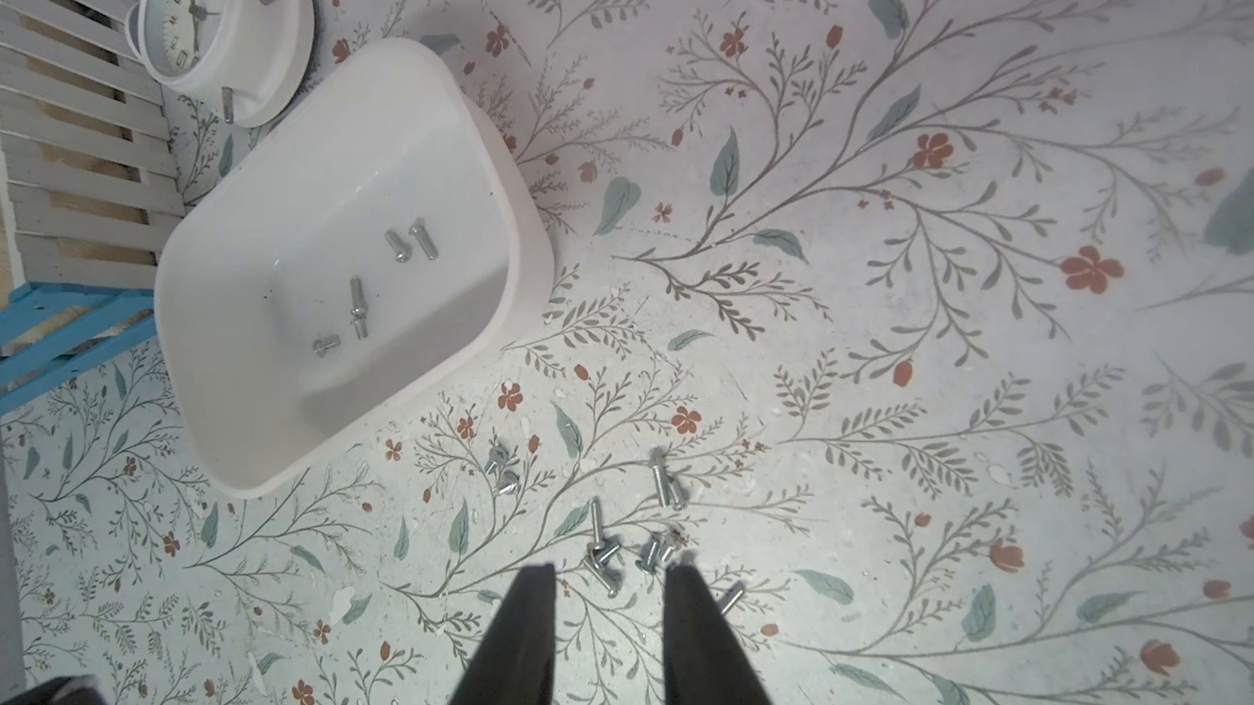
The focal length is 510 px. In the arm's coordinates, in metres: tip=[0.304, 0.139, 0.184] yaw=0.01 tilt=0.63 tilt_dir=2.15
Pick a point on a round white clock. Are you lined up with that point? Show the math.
Round white clock: at (220, 23)
Where the gripper would land if it went straight down: (736, 433)
Error right in the image ≈ -0.303 m
Error up in the image ≈ 0.226 m
Image right, in the arm's axes = (cos(yaw), sin(yaw)) = (cos(0.01), sin(0.01)) = (1.000, 0.010)
Image up, in the arm's axes = (-sin(yaw), cos(yaw)) = (-0.010, 1.000)
Move = error right × image right + error up × image up = -0.303 × (1.000, 0.010) + 0.226 × (-0.010, 1.000) = (-0.305, 0.223) m
Goal = tip + move = (0.304, 0.139) + (-0.305, 0.223) = (-0.001, 0.362) m
Distance to move = √((-0.305)² + 0.223²) = 0.378 m
Lined up (within 0.02 m)? 0.378 ≥ 0.02, so no
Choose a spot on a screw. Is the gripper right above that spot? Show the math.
Screw: at (417, 229)
Where the gripper would land if it went straight down: (736, 433)
Error right in the image ≈ -0.193 m
Error up in the image ≈ 0.108 m
Image right, in the arm's axes = (cos(yaw), sin(yaw)) = (cos(0.01), sin(0.01)) = (1.000, 0.010)
Image up, in the arm's axes = (-sin(yaw), cos(yaw)) = (-0.010, 1.000)
Move = error right × image right + error up × image up = -0.193 × (1.000, 0.010) + 0.108 × (-0.010, 1.000) = (-0.194, 0.106) m
Goal = tip + move = (0.304, 0.139) + (-0.194, 0.106) = (0.110, 0.245) m
Distance to move = √((-0.194)² + 0.106²) = 0.221 m
Lined up (within 0.02 m)? 0.221 ≥ 0.02, so no
